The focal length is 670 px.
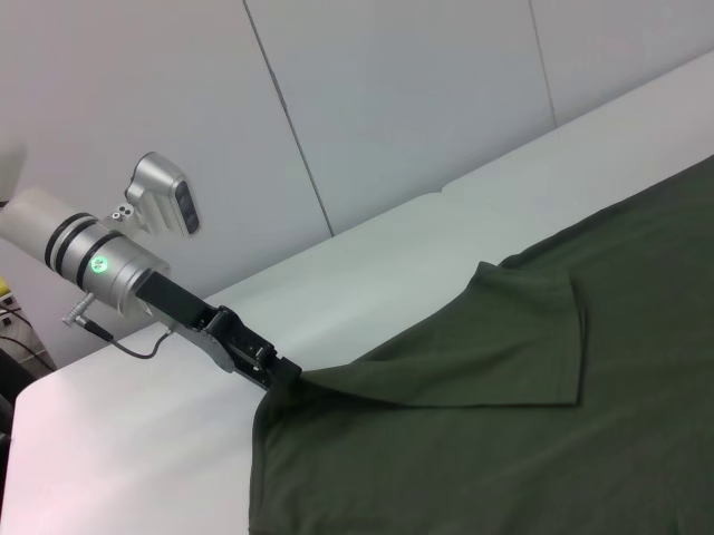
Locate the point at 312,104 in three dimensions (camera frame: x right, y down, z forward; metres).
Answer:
(-0.066, -0.216, 0.885)

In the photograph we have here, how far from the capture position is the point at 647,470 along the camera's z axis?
0.39m

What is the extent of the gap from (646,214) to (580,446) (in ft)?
1.10

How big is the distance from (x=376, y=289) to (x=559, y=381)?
11.41 inches

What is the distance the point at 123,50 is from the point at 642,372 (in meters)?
0.65

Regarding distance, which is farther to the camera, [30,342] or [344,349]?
[30,342]

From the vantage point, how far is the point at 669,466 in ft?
1.27

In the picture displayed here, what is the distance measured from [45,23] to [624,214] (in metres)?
0.65

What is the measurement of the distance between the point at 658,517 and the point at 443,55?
0.72 m

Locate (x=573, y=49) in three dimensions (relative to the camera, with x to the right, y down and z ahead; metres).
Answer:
(0.315, -0.329, 1.019)

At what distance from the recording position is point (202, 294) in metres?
0.92

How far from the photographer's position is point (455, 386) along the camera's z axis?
522 mm

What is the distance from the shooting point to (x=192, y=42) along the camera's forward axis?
0.80 meters

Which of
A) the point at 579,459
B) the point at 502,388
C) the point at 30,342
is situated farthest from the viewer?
the point at 30,342

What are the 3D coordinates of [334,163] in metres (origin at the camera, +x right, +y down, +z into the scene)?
(-0.040, -0.146, 0.924)

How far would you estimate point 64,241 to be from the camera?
0.49 meters

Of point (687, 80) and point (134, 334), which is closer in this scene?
point (134, 334)

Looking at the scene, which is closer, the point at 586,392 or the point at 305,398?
the point at 586,392

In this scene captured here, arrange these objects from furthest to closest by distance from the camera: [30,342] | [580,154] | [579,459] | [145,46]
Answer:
[30,342], [580,154], [145,46], [579,459]

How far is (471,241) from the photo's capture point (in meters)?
0.77

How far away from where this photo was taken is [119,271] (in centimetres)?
48.7

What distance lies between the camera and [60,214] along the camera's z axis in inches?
19.52

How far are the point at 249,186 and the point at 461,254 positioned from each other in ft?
1.02
